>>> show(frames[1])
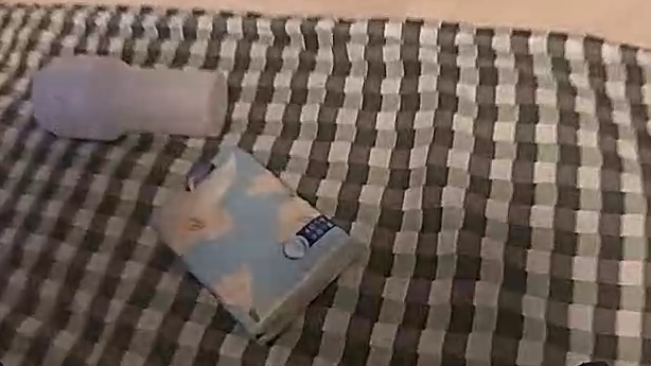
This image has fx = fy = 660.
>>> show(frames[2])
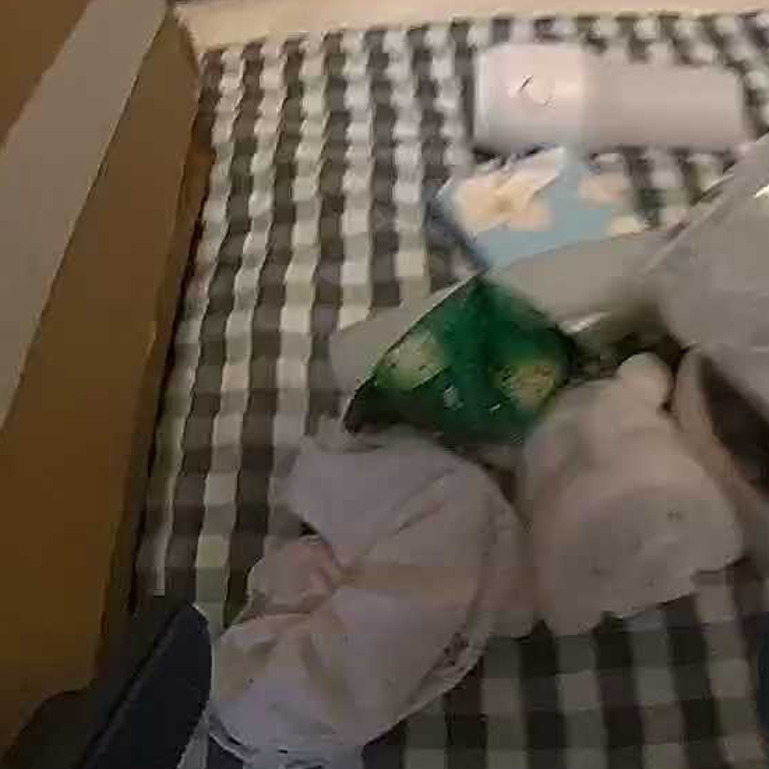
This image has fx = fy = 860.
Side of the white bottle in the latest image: right.
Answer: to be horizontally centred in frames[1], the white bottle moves right.
